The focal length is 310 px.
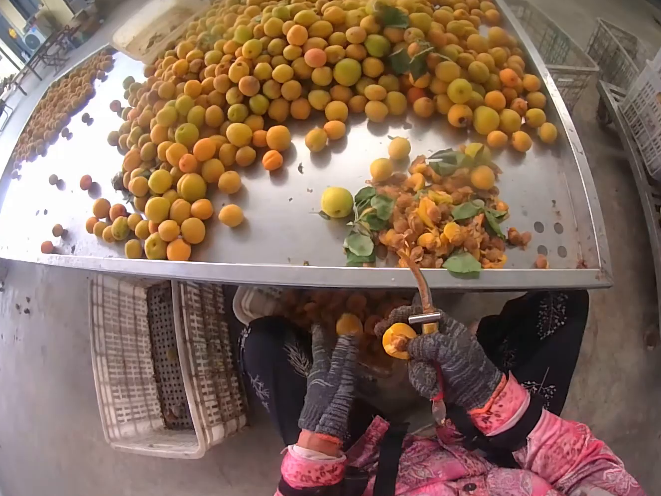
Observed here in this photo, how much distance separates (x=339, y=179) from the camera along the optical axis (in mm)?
485

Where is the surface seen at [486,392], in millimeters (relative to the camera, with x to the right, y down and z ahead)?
(165, 154, 269)

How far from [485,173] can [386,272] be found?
220 mm

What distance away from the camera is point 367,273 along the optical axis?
36.7 centimetres

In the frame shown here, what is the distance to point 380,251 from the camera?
425 mm

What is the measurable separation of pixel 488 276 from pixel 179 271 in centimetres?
43.8

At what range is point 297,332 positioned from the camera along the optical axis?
0.45 m

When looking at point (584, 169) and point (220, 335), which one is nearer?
point (584, 169)

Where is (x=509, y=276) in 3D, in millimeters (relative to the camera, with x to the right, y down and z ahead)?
(229, 36, 343)

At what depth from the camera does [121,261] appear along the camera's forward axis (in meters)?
0.44

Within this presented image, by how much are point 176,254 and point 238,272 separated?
0.14 meters

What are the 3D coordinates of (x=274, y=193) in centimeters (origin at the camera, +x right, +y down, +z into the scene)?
(-9.3, -9.0, 49.5)

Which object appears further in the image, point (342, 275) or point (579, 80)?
point (579, 80)

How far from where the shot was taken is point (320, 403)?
30.4cm

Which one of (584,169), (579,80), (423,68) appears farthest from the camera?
(579,80)

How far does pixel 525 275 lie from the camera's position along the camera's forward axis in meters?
0.34

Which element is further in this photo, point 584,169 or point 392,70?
point 392,70

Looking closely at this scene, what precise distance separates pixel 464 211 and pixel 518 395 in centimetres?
25.5

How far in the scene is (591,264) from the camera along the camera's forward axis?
1.114 ft

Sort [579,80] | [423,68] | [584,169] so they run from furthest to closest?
[579,80] > [423,68] > [584,169]

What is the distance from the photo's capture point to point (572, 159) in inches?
14.97

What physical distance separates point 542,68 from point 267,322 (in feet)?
2.30

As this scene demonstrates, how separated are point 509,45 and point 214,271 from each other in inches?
28.31
